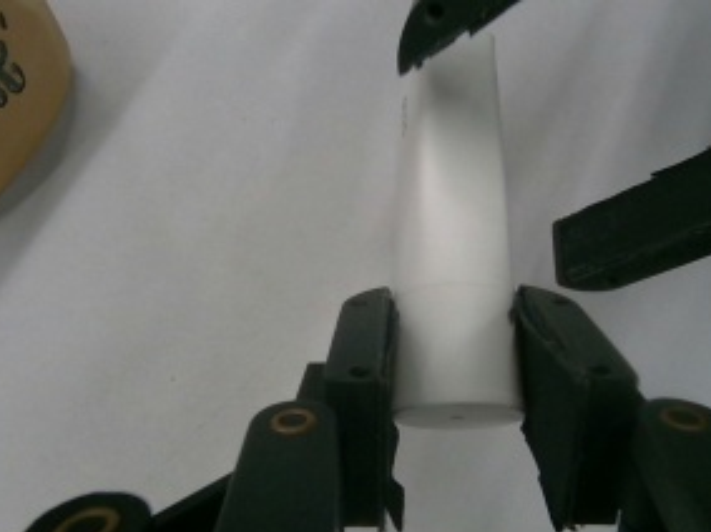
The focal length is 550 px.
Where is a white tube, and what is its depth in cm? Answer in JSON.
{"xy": [458, 380], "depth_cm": 7.8}
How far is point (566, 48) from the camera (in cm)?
19.7
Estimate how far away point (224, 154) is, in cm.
17.2
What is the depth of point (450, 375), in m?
0.078
